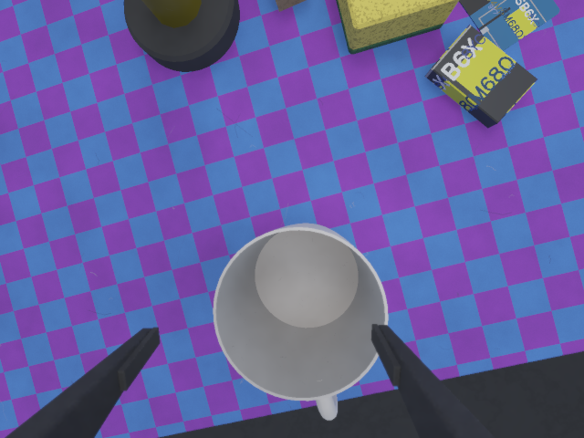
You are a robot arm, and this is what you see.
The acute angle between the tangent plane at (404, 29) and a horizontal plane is 89 degrees.
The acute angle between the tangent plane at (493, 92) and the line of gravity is 90 degrees.
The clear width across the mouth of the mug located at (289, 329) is 8.9 centimetres.
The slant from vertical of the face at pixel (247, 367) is 0 degrees.
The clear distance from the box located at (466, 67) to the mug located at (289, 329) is 13.7 centimetres.
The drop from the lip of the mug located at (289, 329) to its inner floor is 8.8 centimetres.
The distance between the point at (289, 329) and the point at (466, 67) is 23.9 centimetres.
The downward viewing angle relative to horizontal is 85 degrees.
